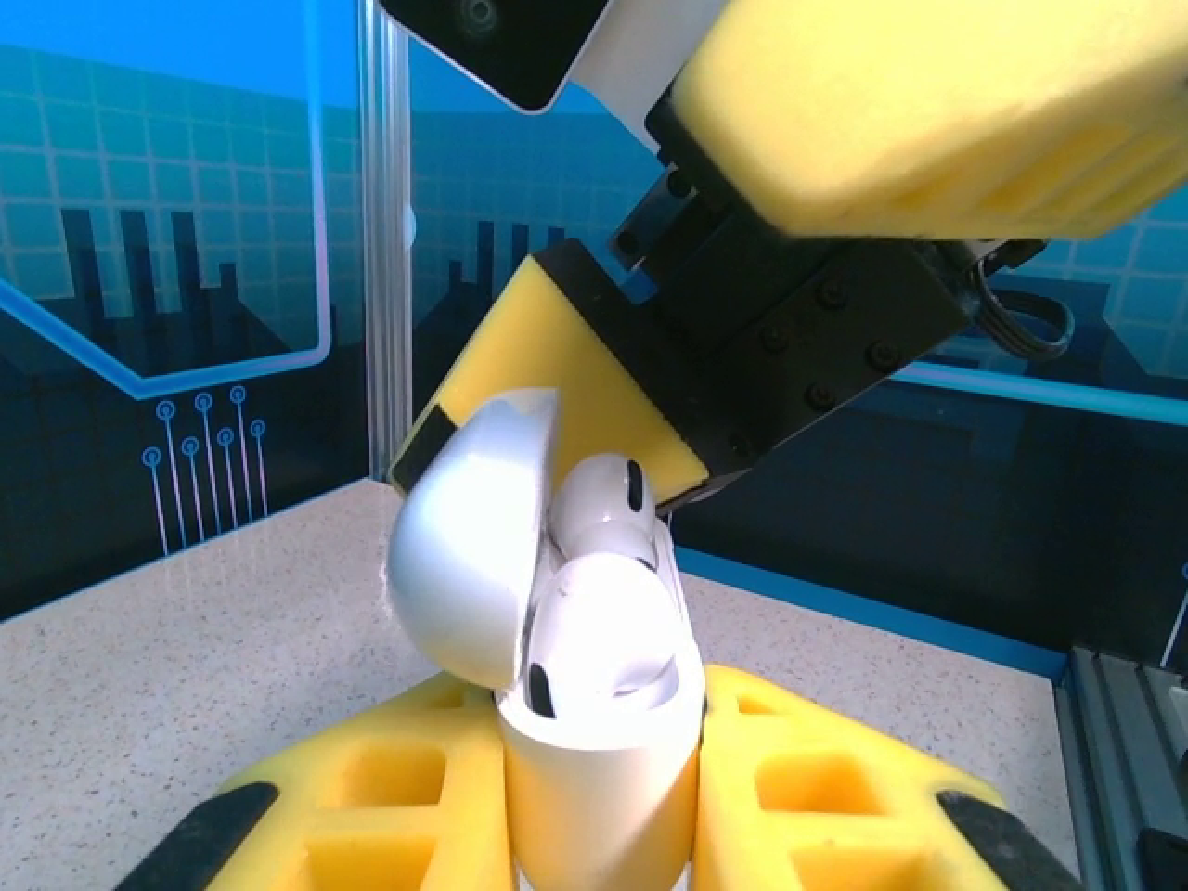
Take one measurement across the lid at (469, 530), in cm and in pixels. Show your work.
True size ≈ 1.3 cm
Edges: (397, 518), (538, 542)
Apparent size = √((538 - 397)² + (542 - 518)²) = 143 px
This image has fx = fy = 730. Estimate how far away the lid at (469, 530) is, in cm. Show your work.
Depth = focal length · true size / apparent size = 730 · 1.3 / 143 = 6.6 cm
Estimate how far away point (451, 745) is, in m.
0.067
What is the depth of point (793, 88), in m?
0.052
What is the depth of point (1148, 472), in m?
0.546
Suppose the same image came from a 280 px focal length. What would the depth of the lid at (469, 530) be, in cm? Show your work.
Depth = focal length · true size / apparent size = 280 · 1.3 / 143 = 2.5 cm
